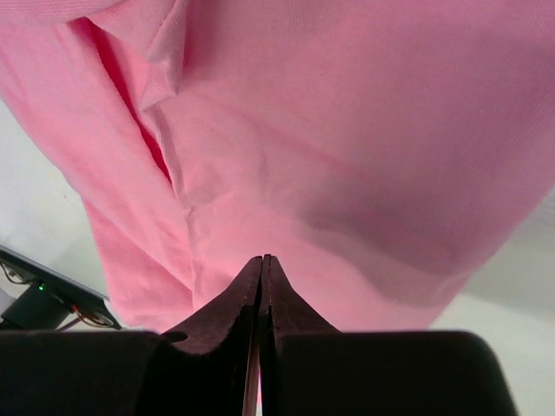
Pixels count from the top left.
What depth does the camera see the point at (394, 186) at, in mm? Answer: 116 millimeters.
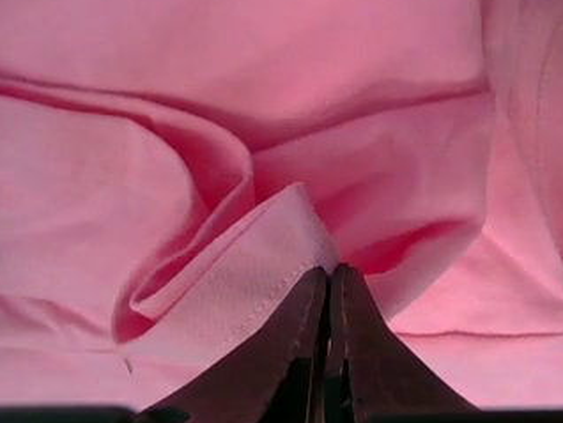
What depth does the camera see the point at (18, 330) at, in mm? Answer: 229 millimeters.
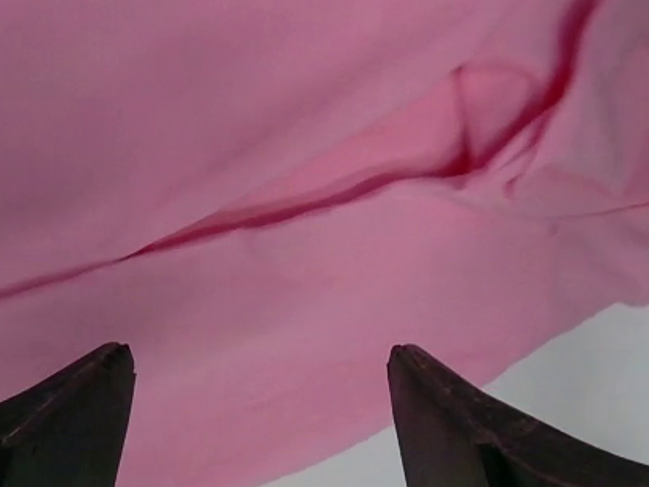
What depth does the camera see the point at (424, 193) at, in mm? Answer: 250 millimeters.
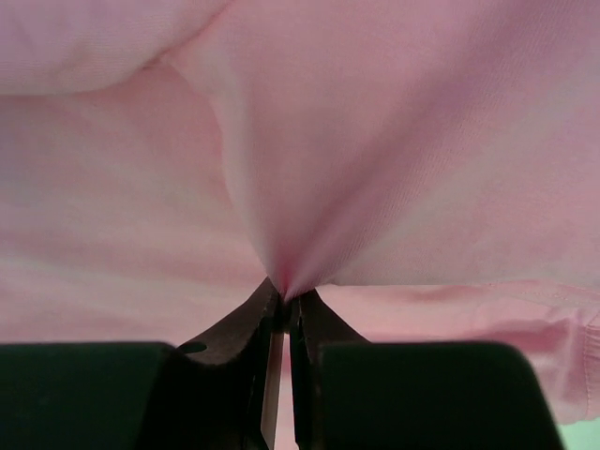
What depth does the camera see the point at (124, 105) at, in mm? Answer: 128 millimeters.
